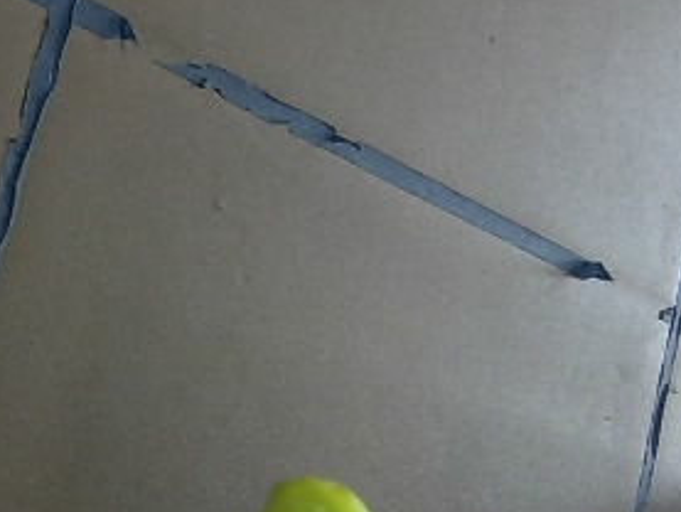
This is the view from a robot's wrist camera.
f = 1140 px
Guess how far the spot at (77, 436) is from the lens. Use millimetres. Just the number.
368
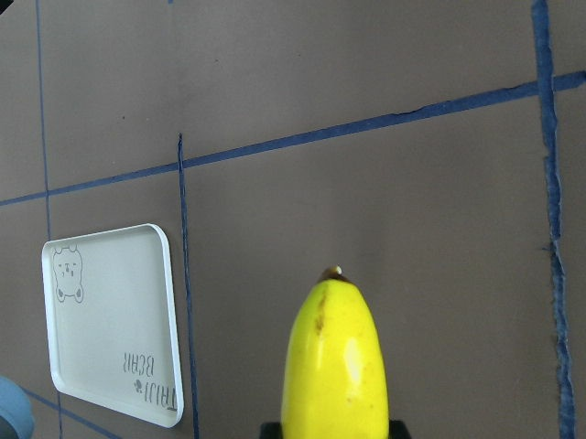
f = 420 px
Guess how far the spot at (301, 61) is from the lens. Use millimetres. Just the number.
414
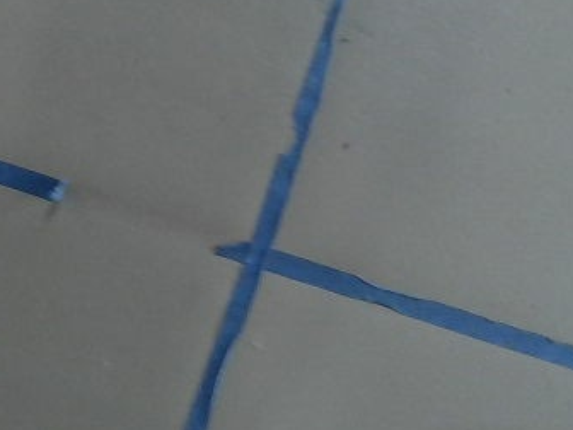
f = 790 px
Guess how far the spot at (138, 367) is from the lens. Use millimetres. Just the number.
337
